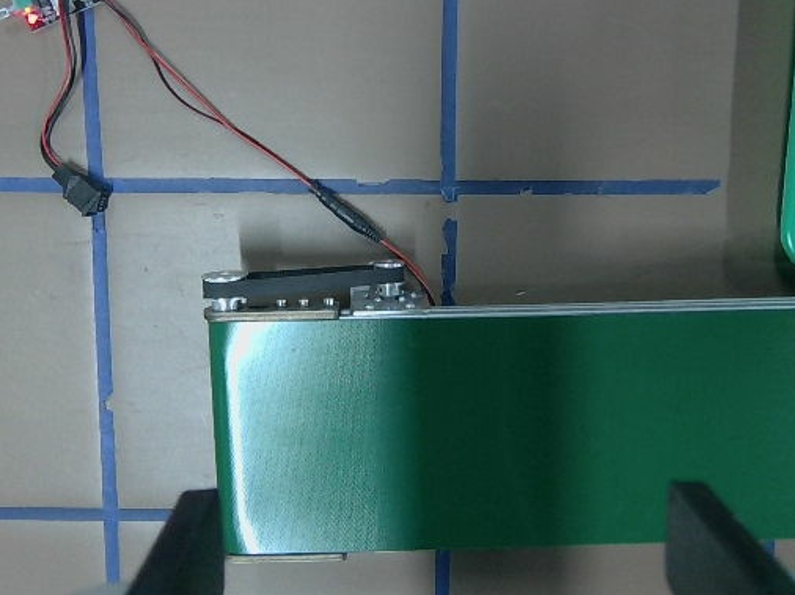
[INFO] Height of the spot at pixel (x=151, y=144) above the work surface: 0 inches
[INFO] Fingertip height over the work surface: 14 inches
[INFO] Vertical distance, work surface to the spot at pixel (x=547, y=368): 3 inches
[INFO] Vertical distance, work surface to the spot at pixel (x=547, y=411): 3 inches
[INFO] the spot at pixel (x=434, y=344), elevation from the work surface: 3 inches
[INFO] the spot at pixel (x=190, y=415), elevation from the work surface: 0 inches
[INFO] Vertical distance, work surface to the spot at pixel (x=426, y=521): 3 inches
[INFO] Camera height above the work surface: 20 inches
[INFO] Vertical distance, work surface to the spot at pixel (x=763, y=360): 3 inches
